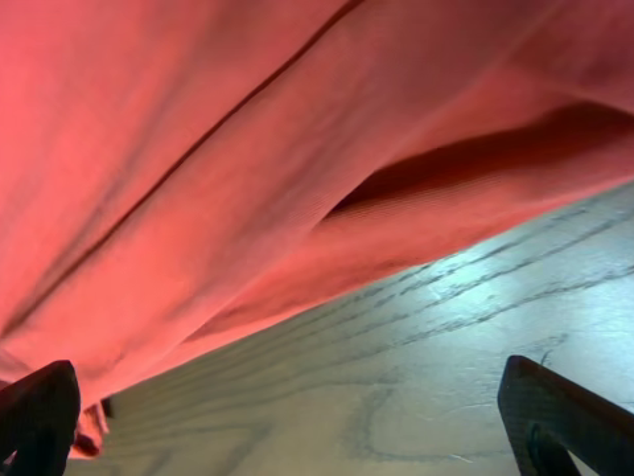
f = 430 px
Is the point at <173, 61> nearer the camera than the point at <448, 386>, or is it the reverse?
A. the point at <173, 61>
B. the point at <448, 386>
A. the point at <173, 61>
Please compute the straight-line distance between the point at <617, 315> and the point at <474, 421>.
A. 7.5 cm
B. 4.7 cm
A. 7.5 cm
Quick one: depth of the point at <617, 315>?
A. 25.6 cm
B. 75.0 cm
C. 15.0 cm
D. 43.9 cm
C. 15.0 cm
